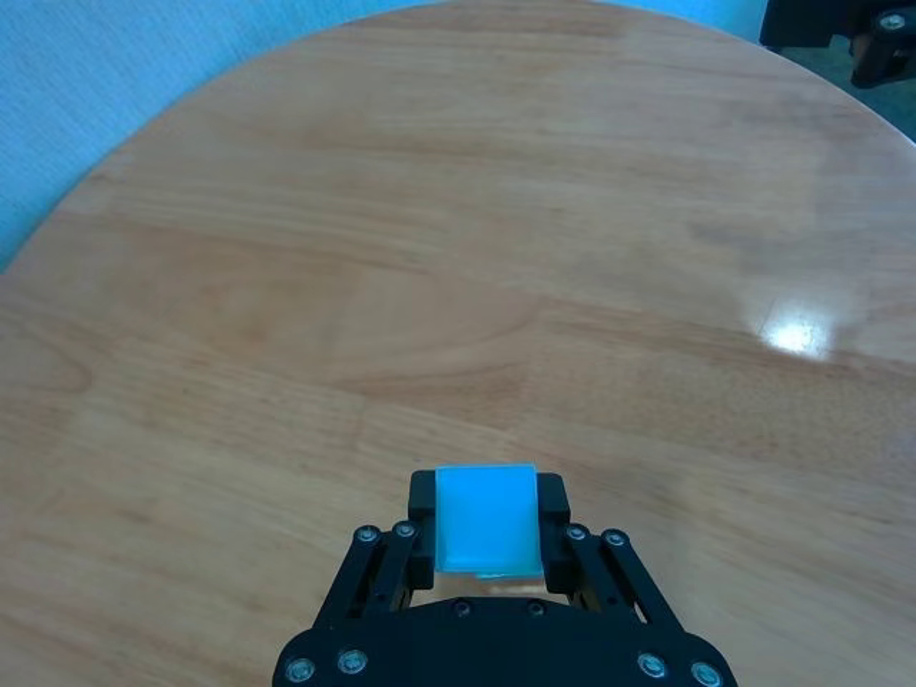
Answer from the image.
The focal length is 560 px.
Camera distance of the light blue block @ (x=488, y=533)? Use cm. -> The distance from the camera to the light blue block @ (x=488, y=533) is 15.7 cm.
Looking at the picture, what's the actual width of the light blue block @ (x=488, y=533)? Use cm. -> The estimated width of the light blue block @ (x=488, y=533) is 2.8 cm.
